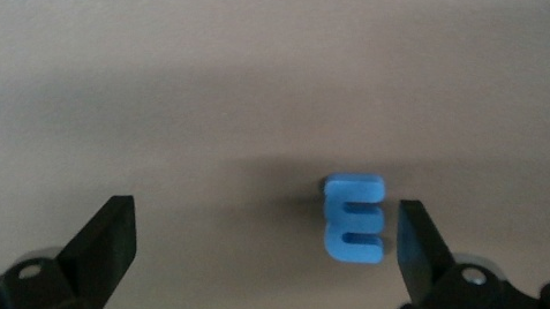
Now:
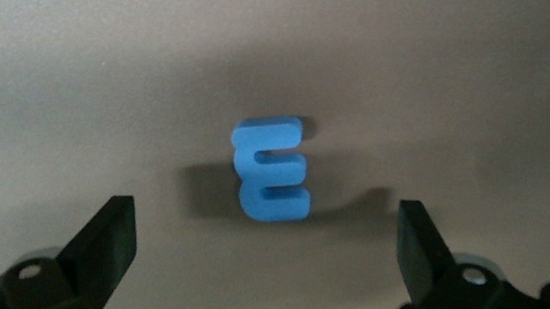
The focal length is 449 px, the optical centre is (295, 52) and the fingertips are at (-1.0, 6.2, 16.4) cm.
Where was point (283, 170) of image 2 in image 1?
[364, 219]
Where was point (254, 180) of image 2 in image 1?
[338, 225]
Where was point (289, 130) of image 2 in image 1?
[374, 188]
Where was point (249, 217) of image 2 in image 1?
[330, 255]
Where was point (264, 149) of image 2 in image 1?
[351, 201]
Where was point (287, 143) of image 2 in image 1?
[371, 198]
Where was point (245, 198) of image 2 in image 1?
[328, 240]
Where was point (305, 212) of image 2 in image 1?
[378, 258]
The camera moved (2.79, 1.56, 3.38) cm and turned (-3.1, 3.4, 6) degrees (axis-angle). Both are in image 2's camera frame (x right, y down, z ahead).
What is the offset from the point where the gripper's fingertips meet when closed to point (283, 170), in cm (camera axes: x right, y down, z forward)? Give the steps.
In image 1: (364, 219)
Lens distortion: small
Without the rotation = (364, 219) rotated by (3.1, -3.4, -6) degrees = (351, 184)
Disparity in x = 351 - 283 = 68 px
Pixels from centre = 351 - 295 = 56 px
Depth = (focal length · move right - pixels from centre · move ahead) / disparity = (449 · 2.79 - 56 · 3.38) / 68 = (1252.71 - 189.28) / 68 = 1063.43 / 68 = 15.6 cm
Right of the camera = (x - centre x) · depth / focal length = (283 - 295) · 15.6 / 449 = -0.4 cm
Down from the camera = (y - centre y) · depth / focal length = (170 - 52) · 15.6 / 449 = 4.1 cm
Offset = (right, down, depth) - fingertips = (-0.4, 4.1, 15.6) - (-1.0, 6.2, 16.4) = (0.6, -2.1, -0.8) cm
Is that point where the fingertips would close? no
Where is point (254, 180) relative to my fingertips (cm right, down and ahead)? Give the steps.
In image 1: (338, 225)
Lens distortion: small
Without the rotation = (338, 225) rotated by (3.1, -3.4, -6) degrees = (327, 193)
Disparity in x = 327 - 254 = 73 px
Pixels from centre = 327 - 295 = 32 px
Depth = (focal length · move right - pixels from centre · move ahead) / disparity = (449 · 2.79 - 32 · 3.38) / 73 = (1252.71 - 108.16) / 73 = 1144.55 / 73 = 15.7 cm
Right of the camera = (x - centre x) · depth / focal length = (254 - 295) · 15.7 / 449 = -1.4 cm
Down from the camera = (y - centre y) · depth / focal length = (180 - 52) · 15.7 / 449 = 4.5 cm
Offset = (right, down, depth) - fingertips = (-1.4, 4.5, 15.7) - (-1.0, 6.2, 16.4) = (-0.4, -1.7, -0.7) cm
Is that point where the fingertips would close? no
